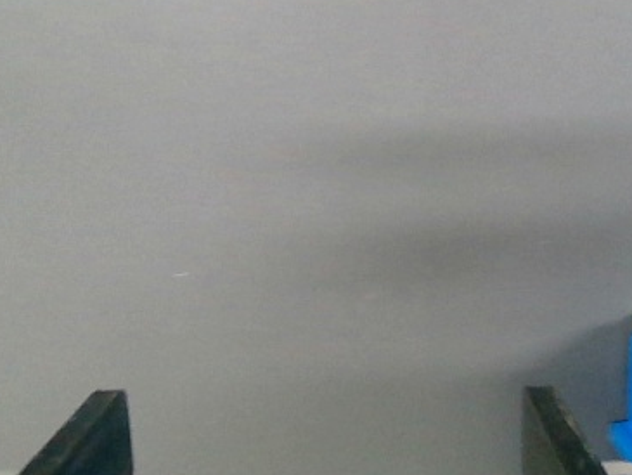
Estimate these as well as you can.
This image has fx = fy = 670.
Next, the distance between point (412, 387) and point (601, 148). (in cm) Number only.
26.9

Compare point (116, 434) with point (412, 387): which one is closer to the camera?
point (116, 434)

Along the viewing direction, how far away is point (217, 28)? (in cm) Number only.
50.3

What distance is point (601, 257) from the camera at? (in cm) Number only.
57.3

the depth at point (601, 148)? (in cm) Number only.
53.7

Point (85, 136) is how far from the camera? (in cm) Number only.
53.2

